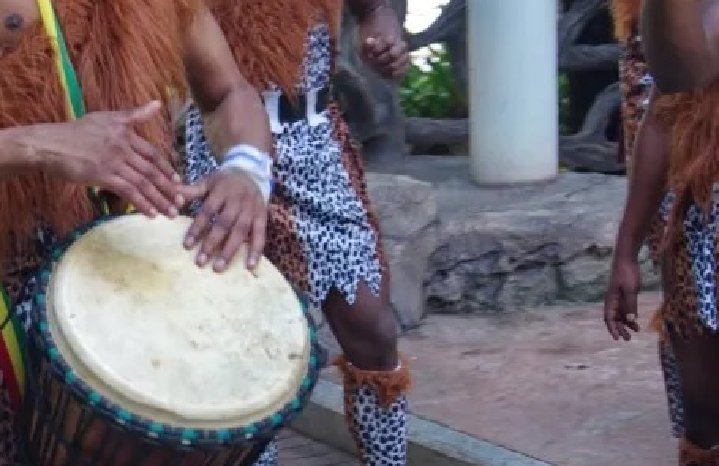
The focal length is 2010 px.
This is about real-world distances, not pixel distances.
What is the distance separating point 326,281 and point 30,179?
6.65 ft

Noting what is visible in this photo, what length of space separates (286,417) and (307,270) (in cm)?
208

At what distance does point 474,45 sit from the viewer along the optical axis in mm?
9333

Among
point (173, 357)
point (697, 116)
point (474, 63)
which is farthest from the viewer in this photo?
point (474, 63)

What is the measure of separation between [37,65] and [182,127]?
121 inches

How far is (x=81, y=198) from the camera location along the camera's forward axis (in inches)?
136

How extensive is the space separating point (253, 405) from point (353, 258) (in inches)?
86.4

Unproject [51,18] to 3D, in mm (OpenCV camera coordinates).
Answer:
(-523, -365, 3403)

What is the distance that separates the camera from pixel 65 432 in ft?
10.5

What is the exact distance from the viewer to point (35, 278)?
10.8 ft

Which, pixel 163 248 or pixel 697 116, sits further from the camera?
pixel 697 116

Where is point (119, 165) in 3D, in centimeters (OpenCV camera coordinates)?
(-37, -11, 311)

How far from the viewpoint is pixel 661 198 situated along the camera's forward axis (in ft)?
16.4

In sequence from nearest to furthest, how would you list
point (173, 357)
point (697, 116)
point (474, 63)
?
1. point (173, 357)
2. point (697, 116)
3. point (474, 63)

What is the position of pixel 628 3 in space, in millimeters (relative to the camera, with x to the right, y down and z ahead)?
(721, -615, 5380)

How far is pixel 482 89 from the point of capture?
9.33 m

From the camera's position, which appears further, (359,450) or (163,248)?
(359,450)

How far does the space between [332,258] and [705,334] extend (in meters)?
1.06

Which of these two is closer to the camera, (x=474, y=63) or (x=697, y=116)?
(x=697, y=116)

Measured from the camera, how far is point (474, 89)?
9.38 metres

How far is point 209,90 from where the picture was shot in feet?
12.2

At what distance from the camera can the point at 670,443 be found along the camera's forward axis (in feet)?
21.0

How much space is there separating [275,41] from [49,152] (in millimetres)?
2204
